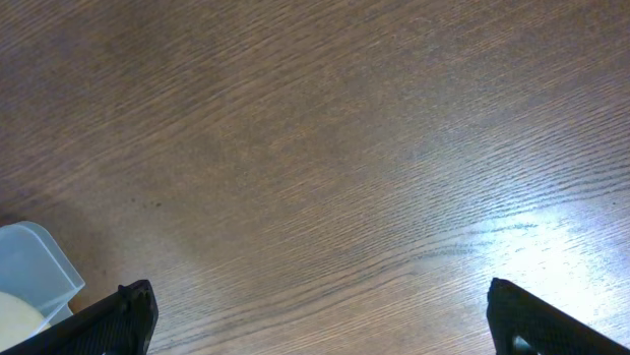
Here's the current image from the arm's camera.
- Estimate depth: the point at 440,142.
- 231 mm.
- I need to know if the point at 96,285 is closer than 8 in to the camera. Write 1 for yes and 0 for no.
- 0
